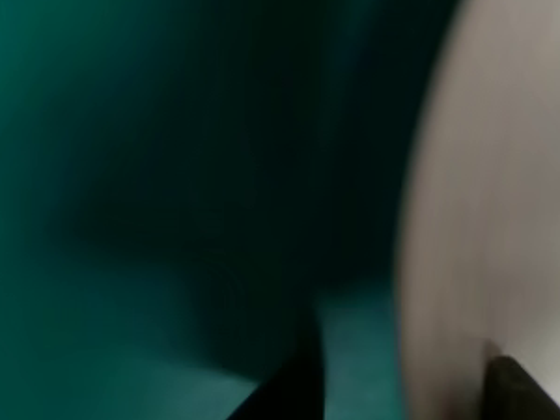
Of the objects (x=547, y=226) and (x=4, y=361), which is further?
(x=4, y=361)

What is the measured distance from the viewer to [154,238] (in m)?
0.097

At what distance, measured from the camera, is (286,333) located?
0.100 metres

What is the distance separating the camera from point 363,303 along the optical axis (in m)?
0.096

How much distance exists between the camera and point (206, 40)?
0.085 metres

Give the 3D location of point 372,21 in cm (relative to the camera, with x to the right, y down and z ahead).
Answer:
(1.3, -2.6, 8.1)

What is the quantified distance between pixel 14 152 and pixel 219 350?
0.042 m

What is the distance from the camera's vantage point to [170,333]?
0.337 ft

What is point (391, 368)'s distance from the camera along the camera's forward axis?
0.325 ft

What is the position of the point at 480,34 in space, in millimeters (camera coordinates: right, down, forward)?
(27, -24, 79)

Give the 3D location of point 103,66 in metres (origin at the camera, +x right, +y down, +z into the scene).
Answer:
(-0.023, -0.020, 0.088)

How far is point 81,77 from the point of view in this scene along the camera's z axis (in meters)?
0.089

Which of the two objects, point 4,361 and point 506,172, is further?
point 4,361

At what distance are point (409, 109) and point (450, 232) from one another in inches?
0.76

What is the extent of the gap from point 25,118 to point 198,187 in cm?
2.5

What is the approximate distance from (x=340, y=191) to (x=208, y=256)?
0.075 feet

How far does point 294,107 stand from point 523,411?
51 millimetres

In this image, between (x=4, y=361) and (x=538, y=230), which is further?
(x=4, y=361)

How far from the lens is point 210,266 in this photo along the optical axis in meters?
0.098

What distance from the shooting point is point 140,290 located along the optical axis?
0.329 feet
